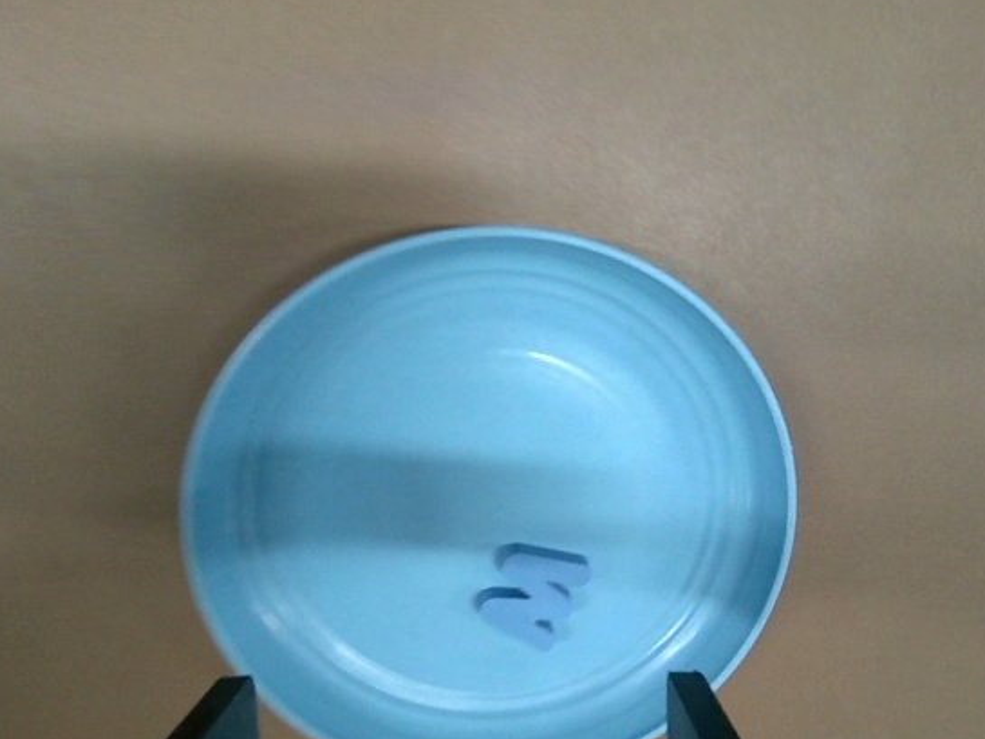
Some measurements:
how far forward along the tool axis is the blue plate near x=290, y=535 relative to the finger tips
Use cm.
Answer: 7.8
To aim straight at the blue plate near x=290, y=535, how far up or down in the tool frame should the gripper travel? Use cm. Count down as positive.
Answer: -1.5
In the photo, does the blue plate near x=290, y=535 appear to the left of the hand? True or false?
Answer: True
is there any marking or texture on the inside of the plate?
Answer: yes, there are faint concentric rings near its edge.
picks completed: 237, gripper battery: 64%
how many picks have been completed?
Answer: 237 picks
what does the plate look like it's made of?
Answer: probably plastic
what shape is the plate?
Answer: it's round, with a raised rim.
